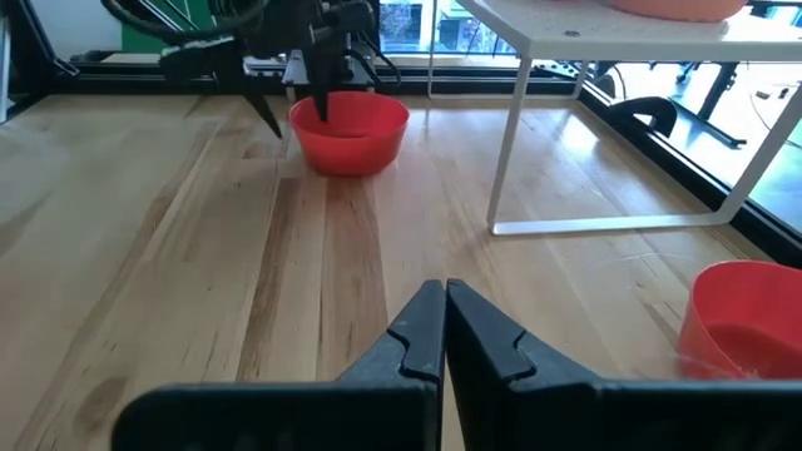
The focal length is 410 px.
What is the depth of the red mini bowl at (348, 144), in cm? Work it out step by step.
Actual size ≈ 9.7 cm
Edge pixels: (296, 134), (402, 134)
Apparent size = 402 − 296 = 106 px
Depth = focal length × actual size ÷ apparent size = 410 × 9.7 ÷ 106 = 37.5 cm
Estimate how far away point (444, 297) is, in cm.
9.3
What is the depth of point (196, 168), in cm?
39.8
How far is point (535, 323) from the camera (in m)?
0.264
